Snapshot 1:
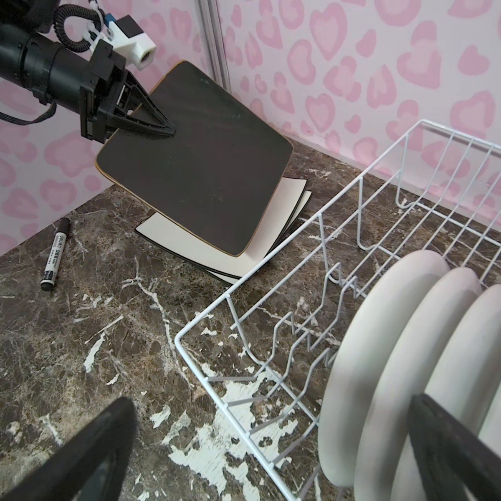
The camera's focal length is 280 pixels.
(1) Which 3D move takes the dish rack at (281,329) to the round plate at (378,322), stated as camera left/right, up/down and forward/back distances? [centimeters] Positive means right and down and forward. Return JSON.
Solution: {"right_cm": 5.3, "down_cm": -5.5, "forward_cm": -19.3}
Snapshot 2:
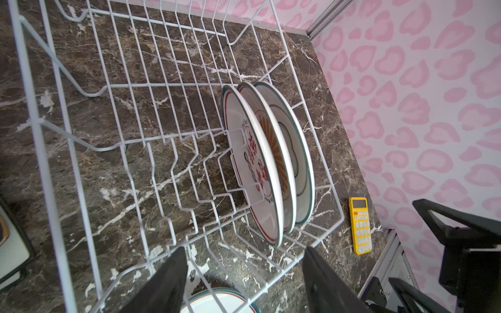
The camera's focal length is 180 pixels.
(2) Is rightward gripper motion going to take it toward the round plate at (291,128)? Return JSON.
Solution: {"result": true}
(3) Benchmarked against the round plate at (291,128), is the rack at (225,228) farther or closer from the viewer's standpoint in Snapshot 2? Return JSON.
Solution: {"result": "farther"}
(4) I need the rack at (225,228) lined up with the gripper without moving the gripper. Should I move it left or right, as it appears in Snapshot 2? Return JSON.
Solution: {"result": "right"}
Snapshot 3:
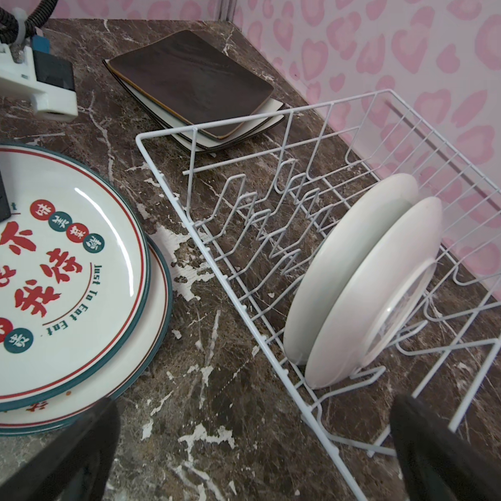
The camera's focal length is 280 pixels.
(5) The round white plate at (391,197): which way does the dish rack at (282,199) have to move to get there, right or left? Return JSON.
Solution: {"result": "right"}
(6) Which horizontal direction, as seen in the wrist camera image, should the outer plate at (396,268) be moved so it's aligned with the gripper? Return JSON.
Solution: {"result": "left"}
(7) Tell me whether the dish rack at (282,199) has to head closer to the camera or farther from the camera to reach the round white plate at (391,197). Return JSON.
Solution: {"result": "closer"}
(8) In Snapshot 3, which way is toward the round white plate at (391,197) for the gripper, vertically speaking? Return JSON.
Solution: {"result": "up"}
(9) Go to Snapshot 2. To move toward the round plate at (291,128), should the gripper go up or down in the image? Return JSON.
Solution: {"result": "up"}
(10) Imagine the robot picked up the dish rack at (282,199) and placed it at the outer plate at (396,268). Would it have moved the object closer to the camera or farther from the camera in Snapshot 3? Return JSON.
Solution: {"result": "closer"}
